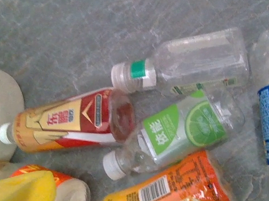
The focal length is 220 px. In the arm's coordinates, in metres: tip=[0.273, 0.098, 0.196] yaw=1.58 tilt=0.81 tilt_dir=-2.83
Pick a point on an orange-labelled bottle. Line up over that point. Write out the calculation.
Orange-labelled bottle: at (169, 199)
Spot straight below the gripper: (206, 174)
Error right in the image ≈ -0.036 m
Error up in the image ≈ -0.023 m
Image right, in the arm's axes = (cos(yaw), sin(yaw)) = (cos(1.58), sin(1.58)) = (-0.009, 1.000)
Image up, in the arm's axes = (-sin(yaw), cos(yaw)) = (-1.000, -0.009)
Move = error right × image right + error up × image up = -0.036 × (-0.009, 1.000) + (-0.023) × (-1.000, -0.009) = (0.023, -0.036) m
New position = tip + move = (0.273, 0.098) + (0.023, -0.036) = (0.296, 0.062) m
Length of the move = √(0.023² + (-0.036)²) = 0.043 m
Lined up before the move (within 0.02 m)? 0.043 ≥ 0.02, so no
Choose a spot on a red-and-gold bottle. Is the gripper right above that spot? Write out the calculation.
Red-and-gold bottle: at (72, 120)
Spot straight below the gripper: (206, 174)
Error right in the image ≈ -0.147 m
Error up in the image ≈ 0.058 m
Image right, in the arm's axes = (cos(yaw), sin(yaw)) = (cos(1.58), sin(1.58)) = (-0.009, 1.000)
Image up, in the arm's axes = (-sin(yaw), cos(yaw)) = (-1.000, -0.009)
Move = error right × image right + error up × image up = -0.147 × (-0.009, 1.000) + 0.058 × (-1.000, -0.009) = (-0.057, -0.148) m
New position = tip + move = (0.273, 0.098) + (-0.057, -0.148) = (0.216, -0.050) m
Length of the move = √((-0.057)² + (-0.148)²) = 0.159 m
Lined up (within 0.02 m)? 0.159 ≥ 0.02, so no
